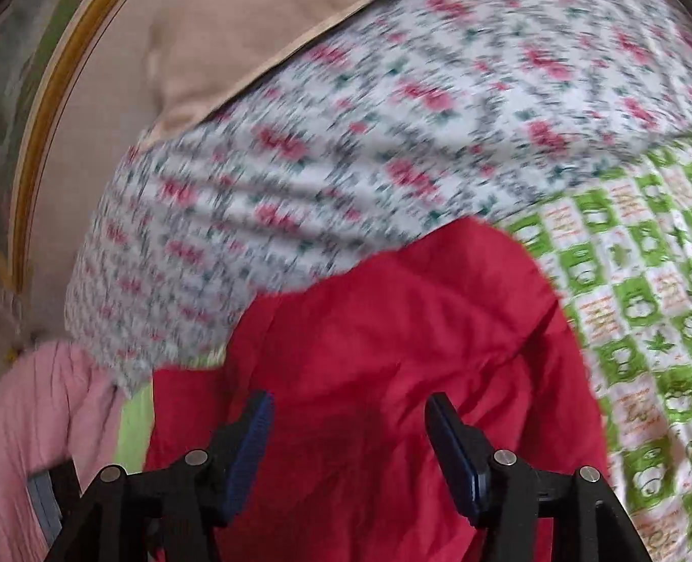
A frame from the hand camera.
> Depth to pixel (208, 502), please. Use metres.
It's 0.056 m away.
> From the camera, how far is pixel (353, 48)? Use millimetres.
Looks like 266 mm.
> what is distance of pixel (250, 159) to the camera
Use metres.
Around 0.302 m.
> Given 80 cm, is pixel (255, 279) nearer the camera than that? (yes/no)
yes
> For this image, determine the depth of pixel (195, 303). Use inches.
Depth: 17.0 in.
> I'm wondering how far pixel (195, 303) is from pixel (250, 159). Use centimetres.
That's roughly 24.2 cm.
